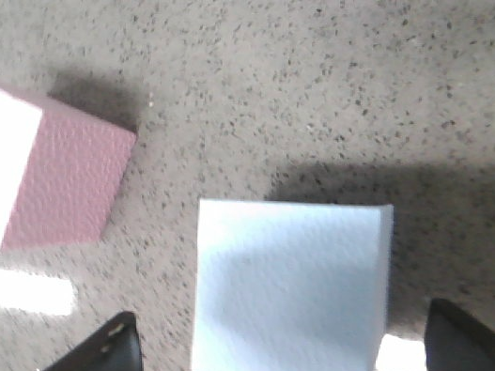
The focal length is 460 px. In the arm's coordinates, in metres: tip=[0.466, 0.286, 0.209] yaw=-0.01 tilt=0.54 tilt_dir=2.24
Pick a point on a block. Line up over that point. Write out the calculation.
Block: pixel (293, 276)
Spot straight below the gripper: (320, 323)
Gap right in the picture ≈ -0.008 m
Gap up in the picture ≈ 0.014 m
Picture right, in the arm's axes = (cos(yaw), sin(yaw)) = (cos(-0.01), sin(-0.01)) = (1.000, -0.010)
Picture up, in the arm's axes = (-sin(yaw), cos(yaw)) = (0.010, 1.000)
Move = gap right × picture right + gap up × picture up = -0.008 × (1.000, -0.010) + 0.014 × (0.010, 1.000) = (-0.008, 0.014) m
Goal = tip + move = (0.466, 0.286) + (-0.008, 0.014) = (0.458, 0.300) m
Length of the move = √((-0.008)² + 0.014²) = 0.016 m
Lined up already (within 0.02 m)? 0.016 < 0.02, so yes
